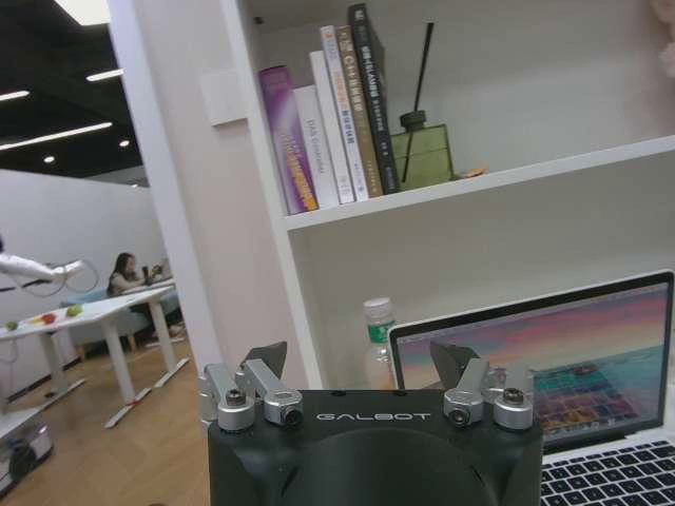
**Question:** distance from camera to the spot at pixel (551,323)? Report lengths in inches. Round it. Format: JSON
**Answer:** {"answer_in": 17}

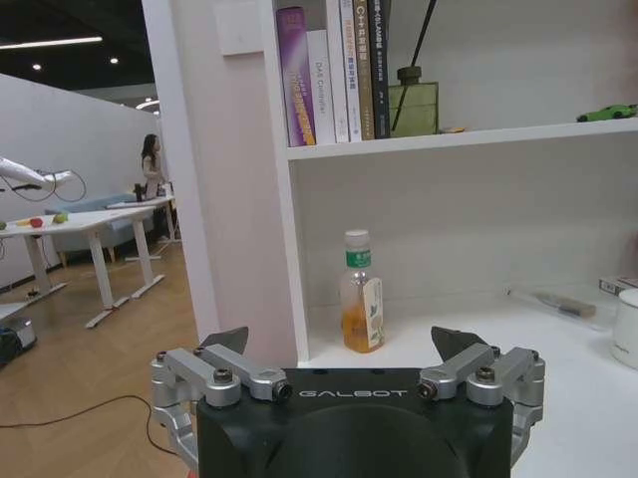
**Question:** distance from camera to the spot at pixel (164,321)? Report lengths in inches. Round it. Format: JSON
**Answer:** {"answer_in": 111}

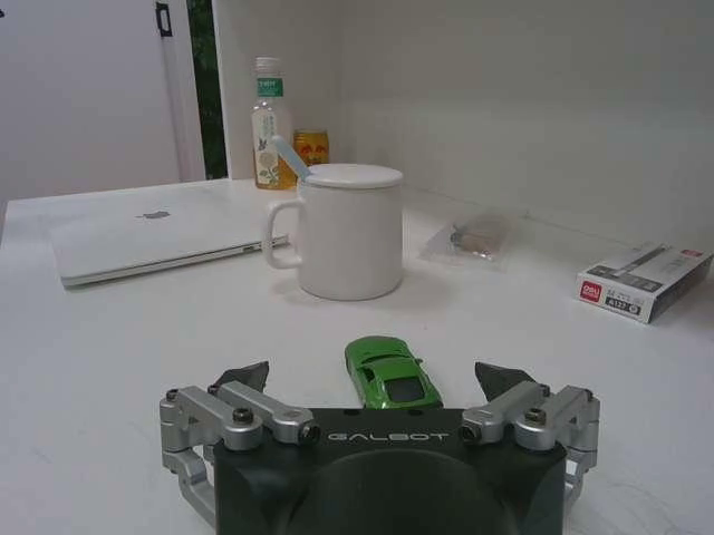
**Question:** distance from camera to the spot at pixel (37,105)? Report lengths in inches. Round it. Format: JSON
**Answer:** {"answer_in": 65}

